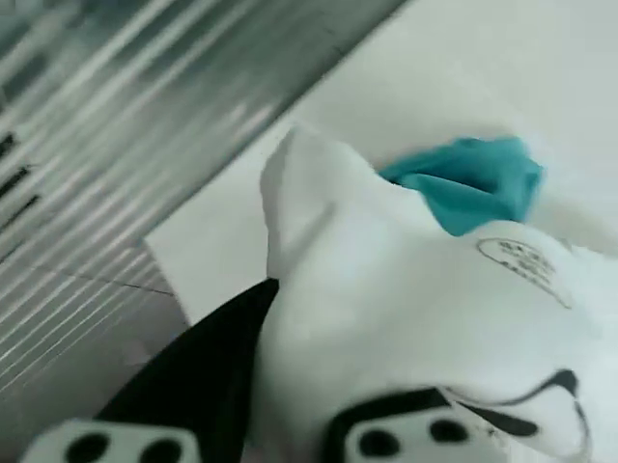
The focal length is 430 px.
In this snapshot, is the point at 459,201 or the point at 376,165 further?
the point at 376,165

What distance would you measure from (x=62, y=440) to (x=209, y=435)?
2.4cm

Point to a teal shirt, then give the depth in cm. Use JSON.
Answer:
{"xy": [473, 178], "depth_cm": 27.4}

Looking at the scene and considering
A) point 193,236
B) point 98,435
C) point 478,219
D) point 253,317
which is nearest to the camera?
point 98,435

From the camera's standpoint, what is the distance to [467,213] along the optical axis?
0.894 ft

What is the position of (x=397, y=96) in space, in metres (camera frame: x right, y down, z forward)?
(0.069, -0.106, 0.339)

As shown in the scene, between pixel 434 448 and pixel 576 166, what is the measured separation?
277 millimetres

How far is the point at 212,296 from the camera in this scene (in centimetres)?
34.5

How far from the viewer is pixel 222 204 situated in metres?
0.364

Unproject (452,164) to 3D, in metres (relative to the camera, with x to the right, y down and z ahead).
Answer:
(0.092, -0.044, 0.279)

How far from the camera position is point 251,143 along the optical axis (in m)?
0.374

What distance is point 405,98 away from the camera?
0.337m

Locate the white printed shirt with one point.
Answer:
[415, 309]

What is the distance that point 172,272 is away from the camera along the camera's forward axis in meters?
0.364

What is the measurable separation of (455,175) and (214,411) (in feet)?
0.774

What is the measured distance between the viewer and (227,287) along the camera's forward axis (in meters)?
0.343

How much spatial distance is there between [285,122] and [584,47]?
0.732 feet

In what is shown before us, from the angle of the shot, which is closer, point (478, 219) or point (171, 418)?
point (171, 418)

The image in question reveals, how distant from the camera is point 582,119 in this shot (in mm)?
292
